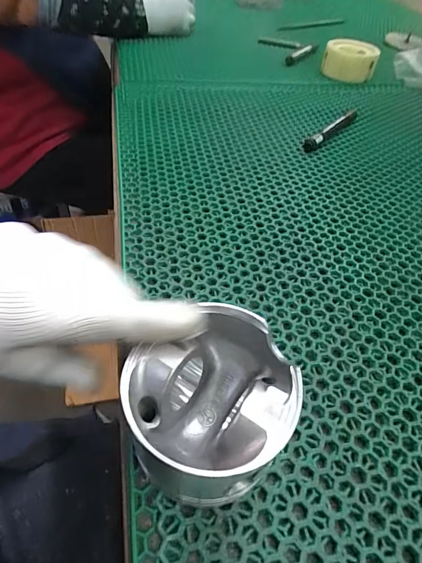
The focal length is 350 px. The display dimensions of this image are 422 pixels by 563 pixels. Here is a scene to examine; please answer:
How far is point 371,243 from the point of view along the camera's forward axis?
14.11 inches

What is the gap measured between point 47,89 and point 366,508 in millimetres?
853

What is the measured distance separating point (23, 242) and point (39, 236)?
0.033 ft

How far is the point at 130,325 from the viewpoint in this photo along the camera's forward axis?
0.177 metres

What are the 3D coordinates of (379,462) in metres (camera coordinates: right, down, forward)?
(0.107, 0.114, 0.224)

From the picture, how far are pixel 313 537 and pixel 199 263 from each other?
0.708 feet

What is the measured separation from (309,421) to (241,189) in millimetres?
265

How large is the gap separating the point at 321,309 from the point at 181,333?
161 millimetres

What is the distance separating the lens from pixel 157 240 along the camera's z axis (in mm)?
344

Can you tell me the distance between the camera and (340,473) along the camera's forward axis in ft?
0.719

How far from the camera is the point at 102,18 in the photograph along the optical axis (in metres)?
0.645

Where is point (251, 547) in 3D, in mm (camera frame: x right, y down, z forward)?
(22, 144, 193)

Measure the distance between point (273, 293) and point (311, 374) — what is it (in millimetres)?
78

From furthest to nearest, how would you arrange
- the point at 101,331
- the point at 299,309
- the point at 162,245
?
the point at 162,245
the point at 299,309
the point at 101,331

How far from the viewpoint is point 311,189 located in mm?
420

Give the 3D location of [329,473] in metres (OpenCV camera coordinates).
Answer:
(0.073, 0.118, 0.219)

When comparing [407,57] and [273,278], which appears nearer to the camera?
[273,278]

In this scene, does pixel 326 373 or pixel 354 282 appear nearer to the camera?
pixel 326 373

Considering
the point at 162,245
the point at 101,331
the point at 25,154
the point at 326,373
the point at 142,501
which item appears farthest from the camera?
the point at 25,154

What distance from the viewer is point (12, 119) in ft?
2.340

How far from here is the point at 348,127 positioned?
52.7 centimetres

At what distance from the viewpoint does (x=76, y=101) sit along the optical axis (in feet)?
2.535

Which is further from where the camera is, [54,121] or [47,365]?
[54,121]
